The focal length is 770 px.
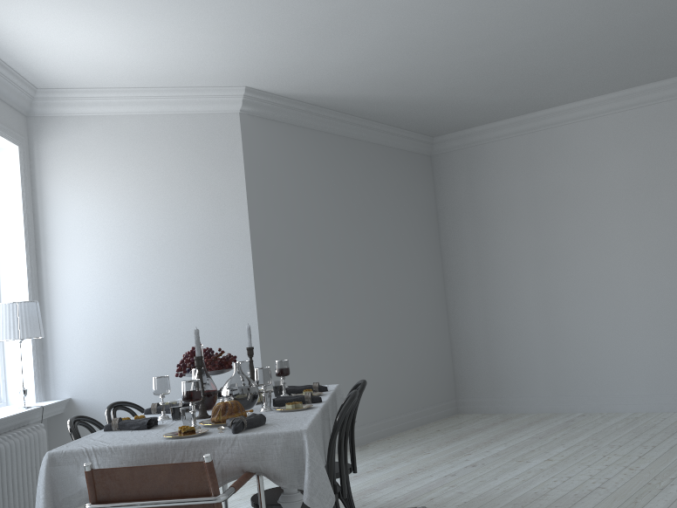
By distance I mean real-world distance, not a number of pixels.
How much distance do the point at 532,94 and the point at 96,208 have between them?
14.5ft

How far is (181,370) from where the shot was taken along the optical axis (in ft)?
14.8

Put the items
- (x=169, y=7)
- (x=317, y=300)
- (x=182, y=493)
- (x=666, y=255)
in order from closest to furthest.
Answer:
(x=182, y=493) < (x=169, y=7) < (x=317, y=300) < (x=666, y=255)

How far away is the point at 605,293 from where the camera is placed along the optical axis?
8.29m

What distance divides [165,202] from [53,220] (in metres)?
0.91

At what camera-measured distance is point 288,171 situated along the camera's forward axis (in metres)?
7.30

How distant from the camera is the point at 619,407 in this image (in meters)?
8.15

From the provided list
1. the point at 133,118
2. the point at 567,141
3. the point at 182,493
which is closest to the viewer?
the point at 182,493

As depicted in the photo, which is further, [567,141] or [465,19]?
[567,141]

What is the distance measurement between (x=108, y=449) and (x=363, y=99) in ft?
16.8

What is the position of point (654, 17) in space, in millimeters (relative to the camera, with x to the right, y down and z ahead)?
(2454, -1830, 6038)

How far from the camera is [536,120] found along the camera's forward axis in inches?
342

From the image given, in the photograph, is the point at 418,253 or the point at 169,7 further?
the point at 418,253

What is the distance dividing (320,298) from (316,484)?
4.57 m

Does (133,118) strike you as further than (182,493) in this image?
Yes

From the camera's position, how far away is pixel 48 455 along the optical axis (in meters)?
3.03

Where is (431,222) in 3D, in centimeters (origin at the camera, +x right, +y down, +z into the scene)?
(113, -38, 939)

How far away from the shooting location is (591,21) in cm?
598

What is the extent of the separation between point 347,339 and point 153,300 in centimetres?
211

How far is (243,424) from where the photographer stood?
10.1ft

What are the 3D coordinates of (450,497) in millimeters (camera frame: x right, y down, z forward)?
(753, 1632, 5170)

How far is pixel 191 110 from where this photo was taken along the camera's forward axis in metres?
6.73

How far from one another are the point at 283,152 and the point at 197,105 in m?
0.97
